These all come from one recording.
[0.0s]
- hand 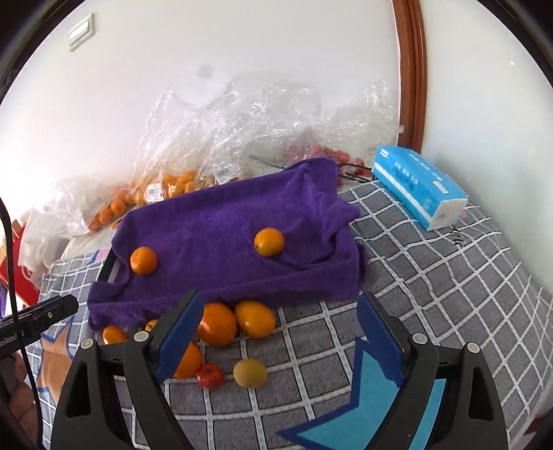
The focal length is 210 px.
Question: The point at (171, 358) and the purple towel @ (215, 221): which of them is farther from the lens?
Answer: purple towel @ (215, 221)

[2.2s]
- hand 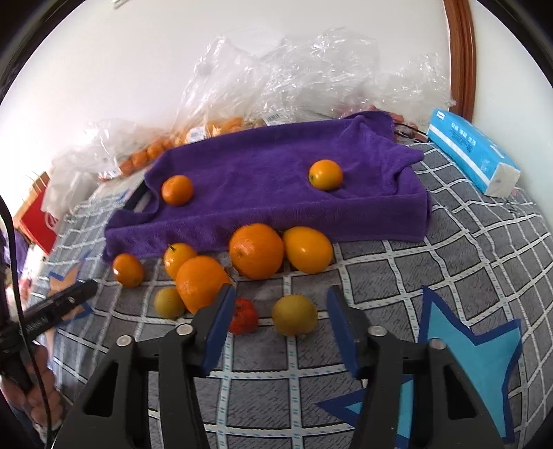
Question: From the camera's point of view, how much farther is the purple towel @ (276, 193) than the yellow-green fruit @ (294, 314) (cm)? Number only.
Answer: 10.8

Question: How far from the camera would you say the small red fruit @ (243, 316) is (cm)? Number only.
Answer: 12.3

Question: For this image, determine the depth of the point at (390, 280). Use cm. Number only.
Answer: 14.1

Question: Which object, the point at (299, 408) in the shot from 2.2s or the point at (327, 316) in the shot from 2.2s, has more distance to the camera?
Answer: point at (327, 316) in the shot from 2.2s

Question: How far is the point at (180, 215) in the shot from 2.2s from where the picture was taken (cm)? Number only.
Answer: 22.6

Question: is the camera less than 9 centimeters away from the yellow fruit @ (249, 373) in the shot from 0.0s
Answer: Nope

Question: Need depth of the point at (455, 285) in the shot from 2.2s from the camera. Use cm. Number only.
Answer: 12.1

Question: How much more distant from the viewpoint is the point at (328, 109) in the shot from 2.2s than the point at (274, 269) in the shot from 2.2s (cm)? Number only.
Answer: 15.8

